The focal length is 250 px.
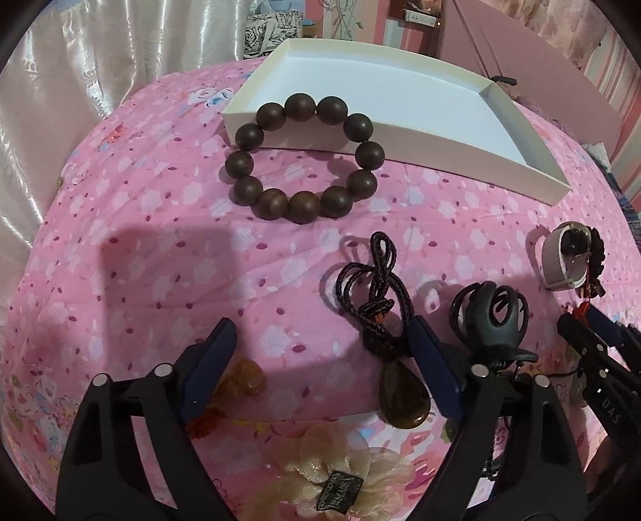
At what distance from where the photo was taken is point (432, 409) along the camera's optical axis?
10.2 centimetres

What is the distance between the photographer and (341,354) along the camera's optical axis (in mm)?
116

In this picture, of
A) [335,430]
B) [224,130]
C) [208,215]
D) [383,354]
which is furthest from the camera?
[224,130]

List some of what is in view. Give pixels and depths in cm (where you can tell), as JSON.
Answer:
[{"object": "cream fabric flower", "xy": [341, 477]}, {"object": "dark wooden bead bracelet", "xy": [303, 158]}, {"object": "empty white tray", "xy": [400, 138], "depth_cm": 15.7}, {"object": "brown teardrop pendant", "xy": [402, 394], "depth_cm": 10.0}, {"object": "amber charm", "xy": [242, 379], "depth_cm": 10.7}]

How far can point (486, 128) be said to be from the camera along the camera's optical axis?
0.224m

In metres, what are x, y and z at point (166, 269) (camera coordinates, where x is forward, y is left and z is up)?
(0.131, 0.094, -0.008)

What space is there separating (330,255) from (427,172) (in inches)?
4.29

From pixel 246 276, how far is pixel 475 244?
0.151 metres

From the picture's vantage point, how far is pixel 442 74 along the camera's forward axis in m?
0.269

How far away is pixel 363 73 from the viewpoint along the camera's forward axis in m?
0.258

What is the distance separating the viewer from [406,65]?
0.271 m

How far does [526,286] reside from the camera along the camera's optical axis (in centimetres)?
13.4

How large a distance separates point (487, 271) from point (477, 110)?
0.256 meters

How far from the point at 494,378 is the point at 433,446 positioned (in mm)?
66

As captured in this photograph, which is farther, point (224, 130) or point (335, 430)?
point (224, 130)

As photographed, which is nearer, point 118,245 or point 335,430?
point 335,430

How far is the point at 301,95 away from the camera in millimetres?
127

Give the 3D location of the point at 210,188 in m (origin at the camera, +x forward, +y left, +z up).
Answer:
(0.160, 0.077, 0.047)
